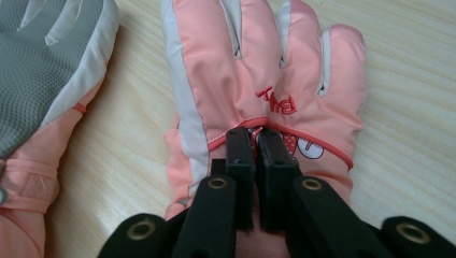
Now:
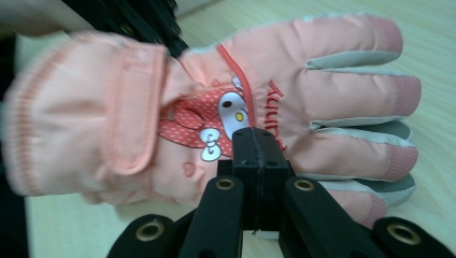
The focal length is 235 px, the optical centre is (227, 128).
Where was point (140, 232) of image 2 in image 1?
on the gripper
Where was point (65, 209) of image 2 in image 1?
out of view
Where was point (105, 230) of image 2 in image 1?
out of view
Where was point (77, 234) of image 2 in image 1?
out of view
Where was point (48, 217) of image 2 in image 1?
out of view
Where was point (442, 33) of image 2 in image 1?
out of view
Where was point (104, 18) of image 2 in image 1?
moved
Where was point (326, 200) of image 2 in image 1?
on the gripper
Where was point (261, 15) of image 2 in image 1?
out of view
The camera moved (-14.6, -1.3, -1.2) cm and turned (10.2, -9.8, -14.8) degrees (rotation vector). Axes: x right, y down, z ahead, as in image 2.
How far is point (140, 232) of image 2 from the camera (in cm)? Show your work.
Match in image 1: it moves with the camera, so can't triangulate
Estimated depth ≈ 5.5 cm
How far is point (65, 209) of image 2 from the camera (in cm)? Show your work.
Match in image 1: out of view, so can't triangulate
Estimated depth ≈ 18.1 cm
